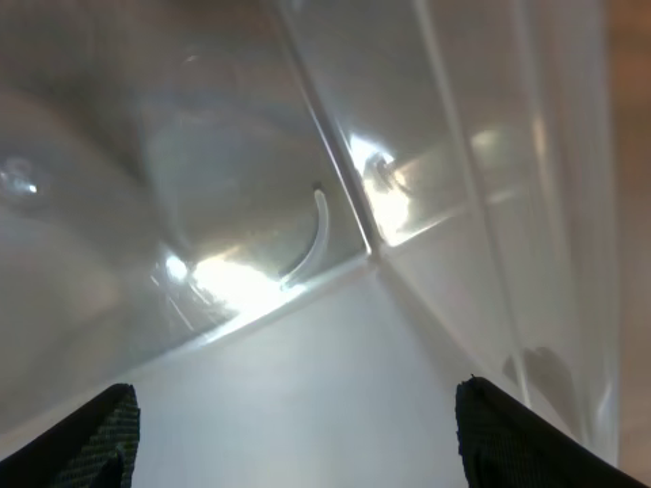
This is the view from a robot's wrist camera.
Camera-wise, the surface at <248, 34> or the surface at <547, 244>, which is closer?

The surface at <248, 34> is closest.

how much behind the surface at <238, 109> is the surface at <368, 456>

Approximately 90 mm.

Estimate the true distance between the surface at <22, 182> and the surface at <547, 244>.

Looks like 192 mm.

